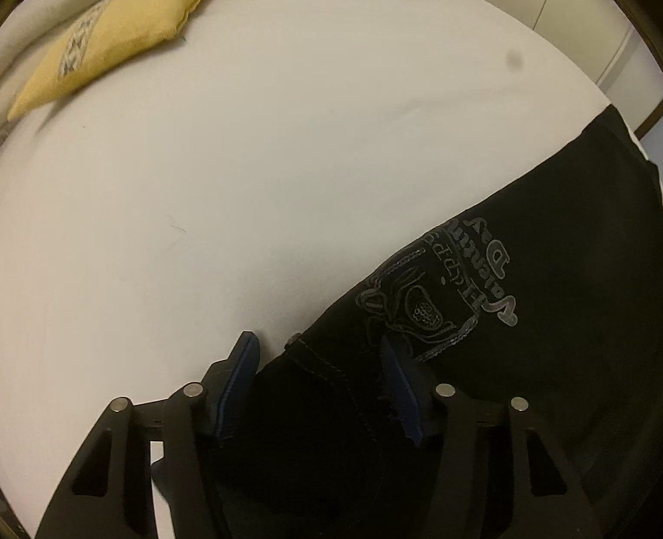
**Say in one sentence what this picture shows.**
A dark gripper is over a black piece of fabric with a grey printed design, lying on a white surface.

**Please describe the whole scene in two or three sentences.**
A black cloth item with grey lettering and a drawing on it is spread over a white surface, with two dark gripper fingers at the bottom of the view. A yellow cushion with a patterned band lies in the upper left corner. Pale panels can be seen past the edge of the surface in the upper right.

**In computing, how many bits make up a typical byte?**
Eight bits

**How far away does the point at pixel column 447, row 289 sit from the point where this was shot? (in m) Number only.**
0.122

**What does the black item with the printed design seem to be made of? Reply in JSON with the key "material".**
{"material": "fabric"}

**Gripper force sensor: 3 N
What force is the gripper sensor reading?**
The gripper force sensor reads 3 N.

